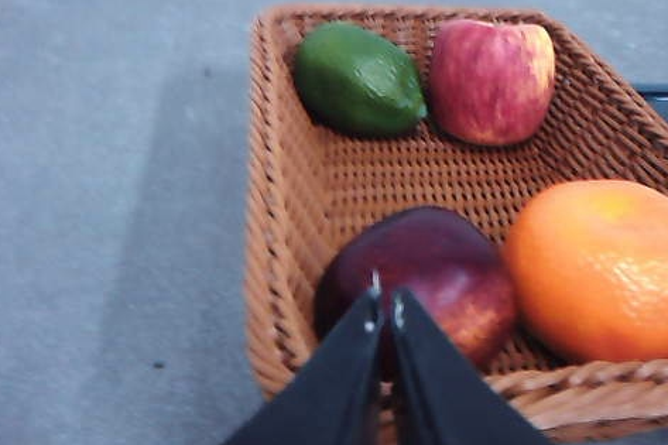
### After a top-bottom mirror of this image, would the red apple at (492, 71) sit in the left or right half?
Right

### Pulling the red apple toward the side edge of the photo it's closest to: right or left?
Right

